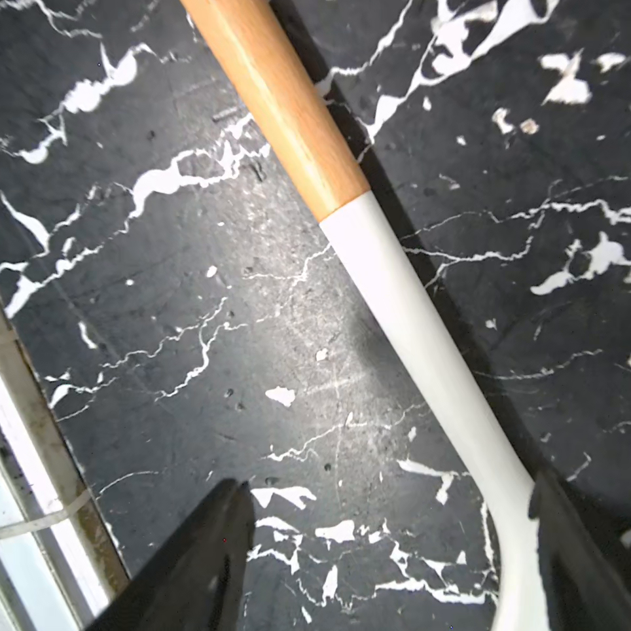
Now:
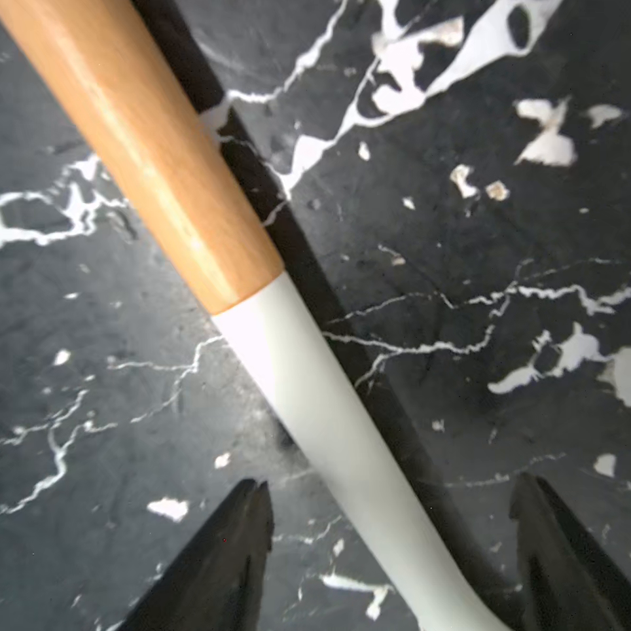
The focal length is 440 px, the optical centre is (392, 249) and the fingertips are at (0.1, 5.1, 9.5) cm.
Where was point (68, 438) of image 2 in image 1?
[212, 336]
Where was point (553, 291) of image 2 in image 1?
[580, 205]
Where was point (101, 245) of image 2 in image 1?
[242, 185]
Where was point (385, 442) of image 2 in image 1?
[450, 335]
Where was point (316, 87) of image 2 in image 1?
[392, 60]
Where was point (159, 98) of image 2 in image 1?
[290, 67]
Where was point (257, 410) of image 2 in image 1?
[349, 311]
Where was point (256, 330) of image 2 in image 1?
[351, 232]
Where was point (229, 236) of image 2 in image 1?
[333, 159]
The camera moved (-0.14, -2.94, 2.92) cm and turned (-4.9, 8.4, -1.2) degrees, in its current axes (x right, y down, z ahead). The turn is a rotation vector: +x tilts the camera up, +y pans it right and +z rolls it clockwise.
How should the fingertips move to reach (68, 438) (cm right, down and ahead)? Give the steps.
In image 1: (212, 336)
Lens distortion: small
Without the rotation = (212, 336) rotated by (4.9, -8.4, 1.2) degrees = (133, 298)
Shift in y = 298 − 438 = -140 px
Pixels from centre = 298 − 249 = 49 px
Depth = (focal length × move down − pixels from centre × move ahead) ÷ shift = (440 × (-2.94) − 49 × 2.92) ÷ (-140) = (-1293.6 − 143.08) ÷ (-140) = -1436.68 ÷ (-140) = 10.3 cm
Right of the camera ≈ -7.6 cm
Down from the camera ≈ 4.1 cm
Offset = (right, down, depth) − fingertips = (-7.6, 4.1, 10.3) − (0.1, 5.1, 9.5) = (-7.7, -1.0, 0.8) cm
Between the fingers? no
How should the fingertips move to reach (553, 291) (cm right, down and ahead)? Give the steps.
In image 1: (580, 205)
Lens distortion: small
Without the rotation = (580, 205) rotated by (4.9, -8.4, 1.2) degrees = (511, 173)
Shift in y = 173 − 291 = -118 px
Pixels from centre = 173 − 249 = -76 px
Depth = (focal length × move down − pixels from centre × move ahead) ÷ shift = (440 × (-2.94) − (-76) × 2.92) ÷ (-118) = (-1293.6 − (-221.92)) ÷ (-118) = -1071.68 ÷ (-118) = 9.1 cm
Right of the camera = (x − centre x) × depth ÷ focal length = (553 − 392) × 9.1 ÷ 440 = 3.3 cm
Down from the camera = (y − centre y) × depth ÷ focal length = (291 − 249) × 9.1 ÷ 440 = 0.9 cm
Offset = (right, down, depth) − fingertips = (3.3, 0.9, 9.1) − (0.1, 5.1, 9.5) = (3.2, -4.2, -0.4) cm
Between the fingers? no
